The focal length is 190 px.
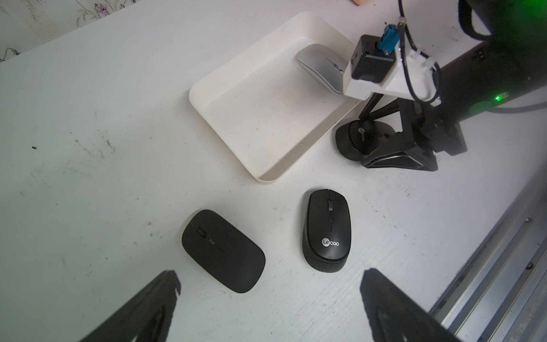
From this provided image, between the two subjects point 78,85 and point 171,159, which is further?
point 78,85

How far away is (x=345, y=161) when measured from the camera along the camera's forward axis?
30.4cm

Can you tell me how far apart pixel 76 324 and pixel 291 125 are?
0.367m

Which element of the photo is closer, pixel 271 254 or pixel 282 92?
pixel 271 254

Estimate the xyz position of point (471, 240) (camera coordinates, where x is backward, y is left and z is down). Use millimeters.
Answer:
(-279, -281, 92)

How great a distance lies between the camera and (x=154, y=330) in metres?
0.080

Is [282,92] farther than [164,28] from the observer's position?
No

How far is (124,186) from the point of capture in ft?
0.918

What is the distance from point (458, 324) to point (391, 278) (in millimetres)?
90

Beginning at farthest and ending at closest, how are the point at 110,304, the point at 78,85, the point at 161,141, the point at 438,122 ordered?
1. the point at 78,85
2. the point at 161,141
3. the point at 110,304
4. the point at 438,122

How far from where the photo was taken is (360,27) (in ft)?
1.297

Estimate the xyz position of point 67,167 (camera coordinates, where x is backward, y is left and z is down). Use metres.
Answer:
(-0.285, 0.307, -0.005)

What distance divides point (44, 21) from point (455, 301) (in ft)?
2.576

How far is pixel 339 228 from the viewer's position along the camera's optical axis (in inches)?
9.65

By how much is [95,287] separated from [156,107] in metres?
0.250

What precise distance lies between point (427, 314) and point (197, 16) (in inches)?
20.22

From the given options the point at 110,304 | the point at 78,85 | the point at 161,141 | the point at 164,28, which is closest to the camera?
the point at 110,304

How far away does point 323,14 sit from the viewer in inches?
15.90

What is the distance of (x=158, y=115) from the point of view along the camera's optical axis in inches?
12.47

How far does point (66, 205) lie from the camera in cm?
26.8

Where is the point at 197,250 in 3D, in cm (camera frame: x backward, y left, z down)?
(-24.1, 9.5, 9.2)

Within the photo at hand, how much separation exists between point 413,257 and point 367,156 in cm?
14.1

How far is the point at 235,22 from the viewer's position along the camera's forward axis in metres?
0.389
